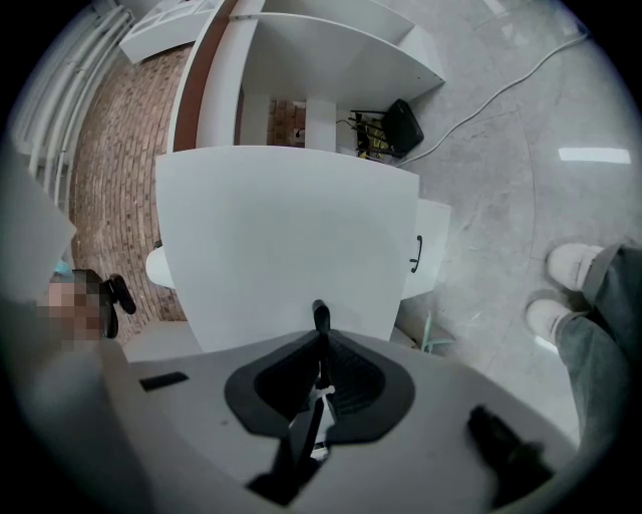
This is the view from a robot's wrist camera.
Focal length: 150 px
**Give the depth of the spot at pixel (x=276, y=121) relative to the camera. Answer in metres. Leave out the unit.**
0.709

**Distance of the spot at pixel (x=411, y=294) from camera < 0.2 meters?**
Nope.

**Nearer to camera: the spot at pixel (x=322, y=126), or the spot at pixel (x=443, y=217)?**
spot at pixel (x=443, y=217)

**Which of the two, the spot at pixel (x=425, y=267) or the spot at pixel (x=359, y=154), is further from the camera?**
spot at pixel (x=359, y=154)

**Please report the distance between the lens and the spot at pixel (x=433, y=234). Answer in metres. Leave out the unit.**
0.419

